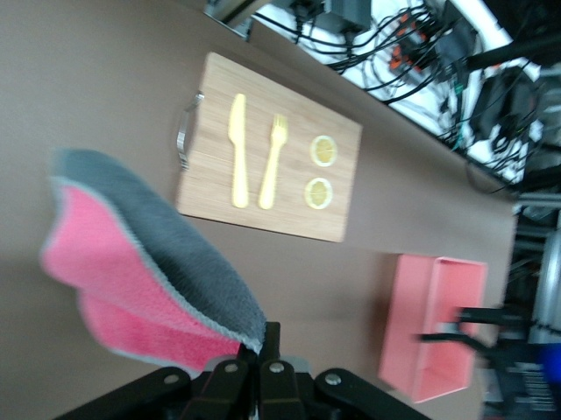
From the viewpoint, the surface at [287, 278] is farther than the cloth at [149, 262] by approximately 17.9 in.
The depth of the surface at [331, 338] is 27.5 in.
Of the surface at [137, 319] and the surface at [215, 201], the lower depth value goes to the surface at [137, 319].
